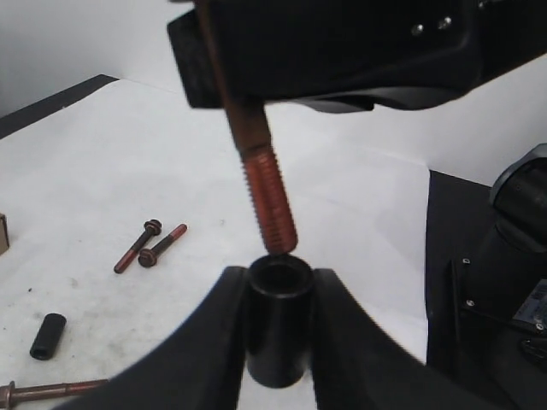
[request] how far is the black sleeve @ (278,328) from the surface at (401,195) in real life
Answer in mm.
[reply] Approximately 550 millimetres.
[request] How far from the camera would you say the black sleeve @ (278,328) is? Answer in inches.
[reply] Approximately 4.1 inches.
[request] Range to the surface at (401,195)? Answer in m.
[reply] Approximately 0.621 metres.
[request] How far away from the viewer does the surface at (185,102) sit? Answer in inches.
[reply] Approximately 30.8 inches.
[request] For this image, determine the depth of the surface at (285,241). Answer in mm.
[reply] Approximately 102 millimetres.
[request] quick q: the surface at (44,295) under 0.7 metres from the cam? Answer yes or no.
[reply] Yes.
